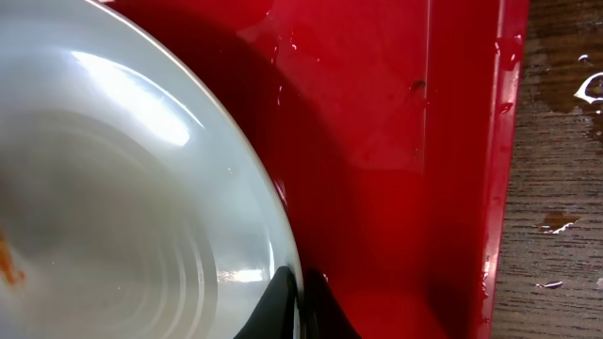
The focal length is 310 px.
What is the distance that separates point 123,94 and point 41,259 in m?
0.08

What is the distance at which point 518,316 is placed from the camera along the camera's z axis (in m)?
0.09

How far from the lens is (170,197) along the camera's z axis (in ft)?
0.32

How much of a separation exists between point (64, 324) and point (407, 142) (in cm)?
14.4

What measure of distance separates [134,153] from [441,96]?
0.300ft

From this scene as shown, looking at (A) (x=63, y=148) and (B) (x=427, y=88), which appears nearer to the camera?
(B) (x=427, y=88)

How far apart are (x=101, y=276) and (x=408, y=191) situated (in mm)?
113

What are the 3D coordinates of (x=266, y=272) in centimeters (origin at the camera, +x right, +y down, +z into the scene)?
(-1.0, 3.3, 9.7)

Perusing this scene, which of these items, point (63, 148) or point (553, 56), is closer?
point (553, 56)

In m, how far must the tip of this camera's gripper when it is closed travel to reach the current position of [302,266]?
0.005

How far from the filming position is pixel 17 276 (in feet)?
0.39

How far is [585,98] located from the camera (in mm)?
76

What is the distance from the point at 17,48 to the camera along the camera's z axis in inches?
3.70

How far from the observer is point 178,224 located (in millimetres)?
100

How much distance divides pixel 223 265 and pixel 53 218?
0.07 m

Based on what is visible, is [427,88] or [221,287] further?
[221,287]

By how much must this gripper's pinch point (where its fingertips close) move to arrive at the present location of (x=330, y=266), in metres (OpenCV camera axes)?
(0.010, -0.004, 0.002)

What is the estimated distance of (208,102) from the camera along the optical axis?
0.09 meters

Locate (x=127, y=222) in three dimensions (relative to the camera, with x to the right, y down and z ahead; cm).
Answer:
(-5.9, 1.9, 10.4)

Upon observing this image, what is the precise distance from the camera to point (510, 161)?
0.08 metres

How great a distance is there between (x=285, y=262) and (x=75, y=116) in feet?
0.26

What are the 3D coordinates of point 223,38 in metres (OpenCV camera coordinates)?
(-0.021, -0.037, 0.086)

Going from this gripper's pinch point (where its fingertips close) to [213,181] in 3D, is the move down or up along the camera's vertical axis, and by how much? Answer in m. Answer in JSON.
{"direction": "up", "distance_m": 0.031}

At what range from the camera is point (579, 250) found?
84mm

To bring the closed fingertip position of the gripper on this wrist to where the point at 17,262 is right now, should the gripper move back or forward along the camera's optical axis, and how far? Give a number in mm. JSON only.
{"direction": "forward", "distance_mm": 24}
